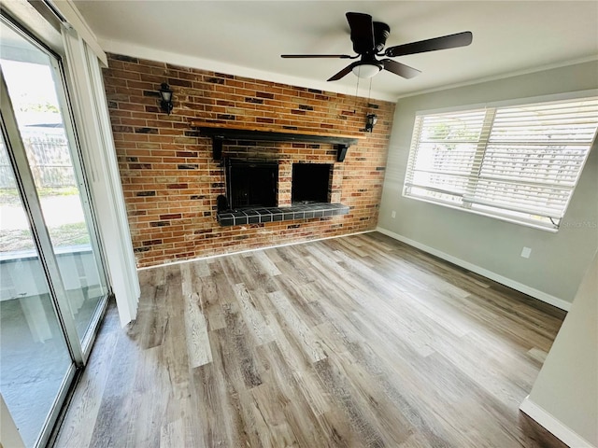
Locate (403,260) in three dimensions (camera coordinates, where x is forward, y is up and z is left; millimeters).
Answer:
(3197, -501, -1415)

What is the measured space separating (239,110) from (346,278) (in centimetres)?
232

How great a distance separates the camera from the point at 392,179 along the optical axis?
13.2ft

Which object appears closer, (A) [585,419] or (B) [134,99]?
(A) [585,419]

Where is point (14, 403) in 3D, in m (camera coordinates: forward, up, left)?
(1.08, -0.83, 1.31)

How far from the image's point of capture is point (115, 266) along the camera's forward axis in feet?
5.71

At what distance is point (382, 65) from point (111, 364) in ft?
9.19

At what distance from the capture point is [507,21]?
61.6 inches

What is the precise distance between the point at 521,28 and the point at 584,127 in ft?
4.06

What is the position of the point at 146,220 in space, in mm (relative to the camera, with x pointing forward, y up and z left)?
(2613, 36, 1696)

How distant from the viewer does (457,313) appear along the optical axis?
7.18 ft

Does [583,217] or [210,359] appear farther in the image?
[583,217]

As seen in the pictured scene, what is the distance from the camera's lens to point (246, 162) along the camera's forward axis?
294cm

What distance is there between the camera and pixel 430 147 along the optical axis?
11.3ft

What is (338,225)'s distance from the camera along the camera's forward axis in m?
3.99

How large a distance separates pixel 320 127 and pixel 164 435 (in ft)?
11.1

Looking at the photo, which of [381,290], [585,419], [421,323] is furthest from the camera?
[381,290]

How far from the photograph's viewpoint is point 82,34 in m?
1.46

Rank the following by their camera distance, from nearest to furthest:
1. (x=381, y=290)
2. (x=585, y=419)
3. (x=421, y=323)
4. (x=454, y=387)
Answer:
(x=585, y=419), (x=454, y=387), (x=421, y=323), (x=381, y=290)

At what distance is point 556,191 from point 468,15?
1951 millimetres

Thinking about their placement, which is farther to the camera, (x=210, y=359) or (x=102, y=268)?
(x=102, y=268)

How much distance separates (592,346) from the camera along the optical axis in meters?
1.12

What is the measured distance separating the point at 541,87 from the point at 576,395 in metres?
2.68
